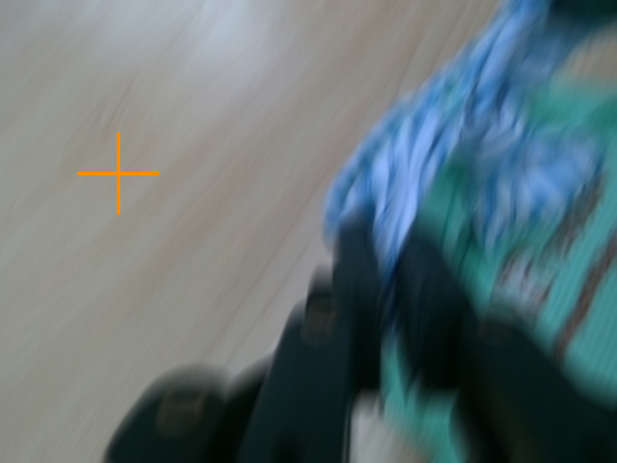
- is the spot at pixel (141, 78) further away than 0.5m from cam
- no
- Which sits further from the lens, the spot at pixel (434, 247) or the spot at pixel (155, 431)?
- the spot at pixel (434, 247)
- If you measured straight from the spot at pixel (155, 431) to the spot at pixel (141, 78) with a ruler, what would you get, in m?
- 0.255m
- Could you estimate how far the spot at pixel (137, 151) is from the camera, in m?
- 0.242m
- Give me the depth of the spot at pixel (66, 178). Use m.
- 0.245m
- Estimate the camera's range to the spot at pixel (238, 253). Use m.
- 0.205m
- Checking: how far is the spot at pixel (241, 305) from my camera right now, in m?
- 0.194m
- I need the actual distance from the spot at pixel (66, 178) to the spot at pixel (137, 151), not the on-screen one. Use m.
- 0.043m
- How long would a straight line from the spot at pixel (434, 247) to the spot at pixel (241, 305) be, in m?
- 0.125m
